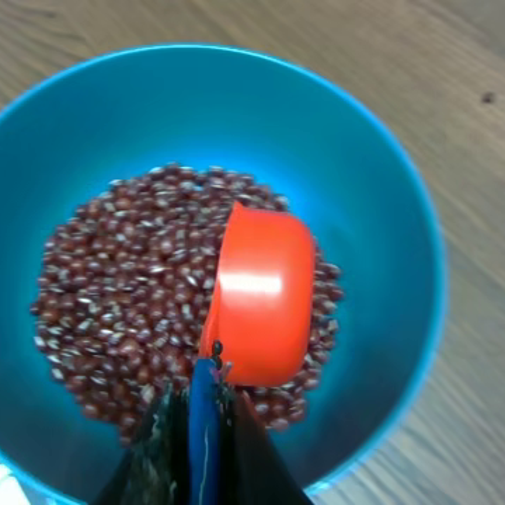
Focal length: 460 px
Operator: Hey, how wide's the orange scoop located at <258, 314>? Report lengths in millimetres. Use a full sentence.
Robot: The orange scoop located at <258, 314> is roughly 32 mm across.
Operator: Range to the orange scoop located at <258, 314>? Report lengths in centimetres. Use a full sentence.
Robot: The orange scoop located at <258, 314> sits 14 cm from the camera.
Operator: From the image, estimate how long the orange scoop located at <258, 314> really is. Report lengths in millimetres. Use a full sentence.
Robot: The length of the orange scoop located at <258, 314> is about 58 mm.
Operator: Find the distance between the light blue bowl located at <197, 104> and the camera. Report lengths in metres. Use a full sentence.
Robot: The light blue bowl located at <197, 104> is at a depth of 0.20 m.
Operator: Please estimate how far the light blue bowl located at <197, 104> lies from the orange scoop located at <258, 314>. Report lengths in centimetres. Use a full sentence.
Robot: distance from the light blue bowl located at <197, 104> to the orange scoop located at <258, 314> is roughly 11 cm
